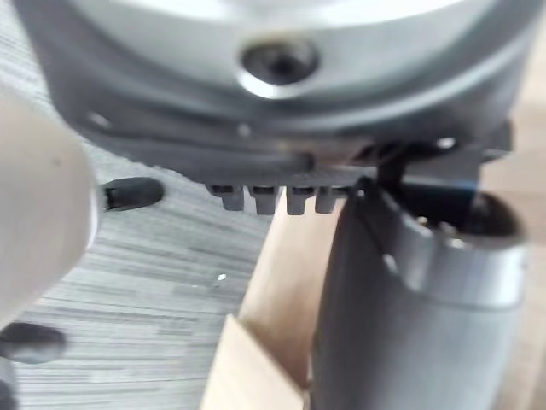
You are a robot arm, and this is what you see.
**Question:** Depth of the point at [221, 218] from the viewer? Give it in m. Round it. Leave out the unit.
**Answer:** 0.70

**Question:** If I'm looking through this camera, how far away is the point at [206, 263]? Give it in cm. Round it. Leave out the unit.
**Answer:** 70

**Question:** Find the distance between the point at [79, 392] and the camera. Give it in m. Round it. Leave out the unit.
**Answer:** 0.59

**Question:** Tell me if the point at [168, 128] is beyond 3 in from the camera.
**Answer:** No.

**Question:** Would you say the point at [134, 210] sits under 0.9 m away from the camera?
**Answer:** Yes.

